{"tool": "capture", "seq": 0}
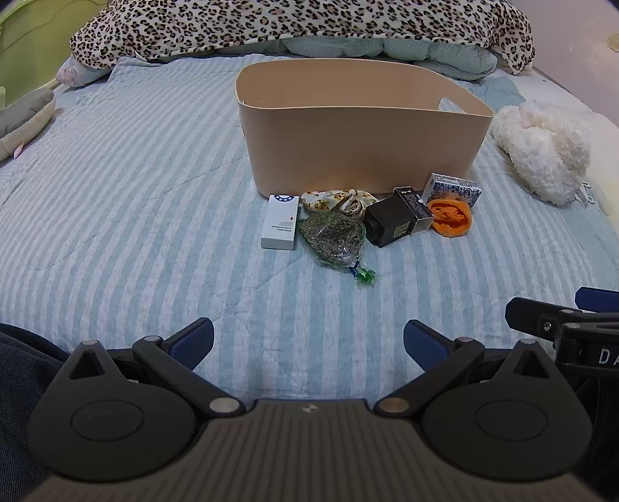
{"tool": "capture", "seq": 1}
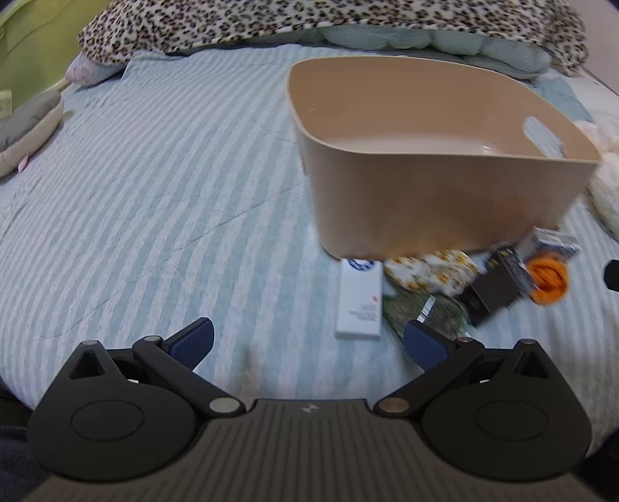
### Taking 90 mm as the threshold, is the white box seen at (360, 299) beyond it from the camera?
yes

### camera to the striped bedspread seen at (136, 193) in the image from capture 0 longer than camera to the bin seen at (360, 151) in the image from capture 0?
yes

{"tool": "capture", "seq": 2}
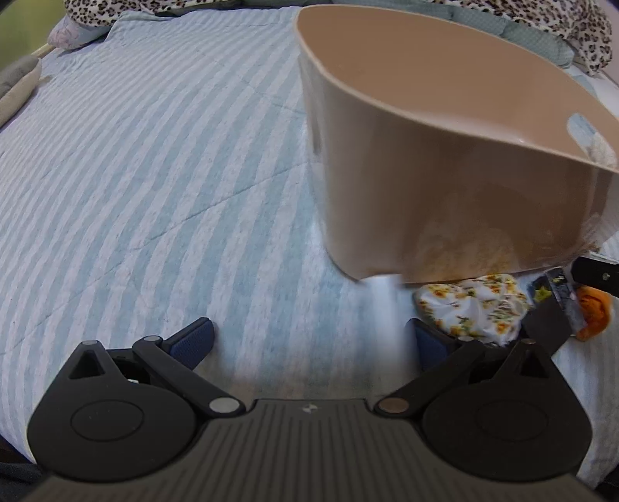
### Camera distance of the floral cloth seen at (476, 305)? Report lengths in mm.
roughly 128 mm

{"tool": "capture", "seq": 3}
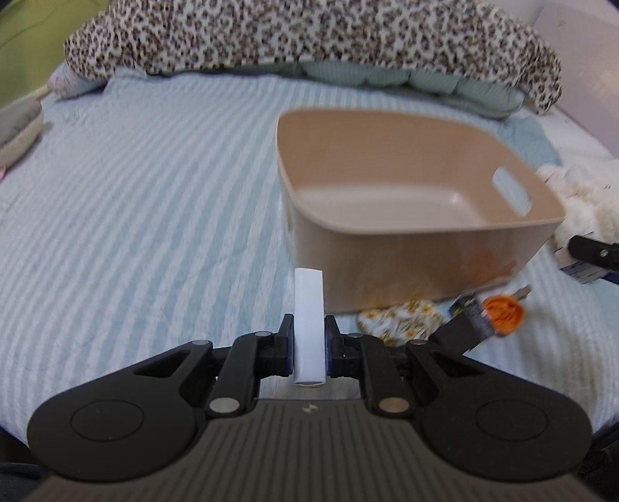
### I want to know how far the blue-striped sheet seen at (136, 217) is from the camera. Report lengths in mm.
roughly 305 mm

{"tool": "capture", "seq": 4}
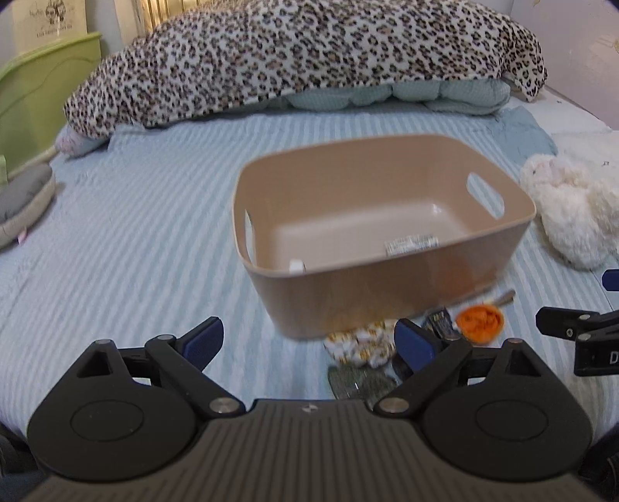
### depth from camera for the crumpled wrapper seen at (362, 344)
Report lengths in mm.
roughly 242 mm

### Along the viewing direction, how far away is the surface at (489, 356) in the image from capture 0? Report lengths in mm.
roughly 82 mm

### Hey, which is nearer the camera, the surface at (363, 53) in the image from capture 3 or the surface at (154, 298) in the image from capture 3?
the surface at (154, 298) in the image from capture 3

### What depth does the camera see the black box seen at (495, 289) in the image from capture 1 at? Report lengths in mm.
roughly 187 mm

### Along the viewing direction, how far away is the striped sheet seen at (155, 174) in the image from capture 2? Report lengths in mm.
roughly 207 mm

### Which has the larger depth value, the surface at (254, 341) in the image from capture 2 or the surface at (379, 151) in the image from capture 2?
the surface at (254, 341) in the image from capture 2

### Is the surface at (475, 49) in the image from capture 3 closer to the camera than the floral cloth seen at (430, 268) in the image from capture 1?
no

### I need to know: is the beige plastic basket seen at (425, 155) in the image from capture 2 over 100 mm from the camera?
no

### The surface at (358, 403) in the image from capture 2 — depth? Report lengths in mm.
roughly 61 mm

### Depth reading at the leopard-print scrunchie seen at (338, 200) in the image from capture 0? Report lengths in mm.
roughly 261 mm

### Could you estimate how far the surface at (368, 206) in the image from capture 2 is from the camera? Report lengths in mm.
roughly 105 mm

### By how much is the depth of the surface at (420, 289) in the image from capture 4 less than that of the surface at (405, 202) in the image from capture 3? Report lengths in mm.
131 mm

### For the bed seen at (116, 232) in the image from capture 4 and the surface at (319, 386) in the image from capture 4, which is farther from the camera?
the bed seen at (116, 232) in the image from capture 4

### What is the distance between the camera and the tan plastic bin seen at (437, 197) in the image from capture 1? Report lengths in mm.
roughly 167 mm

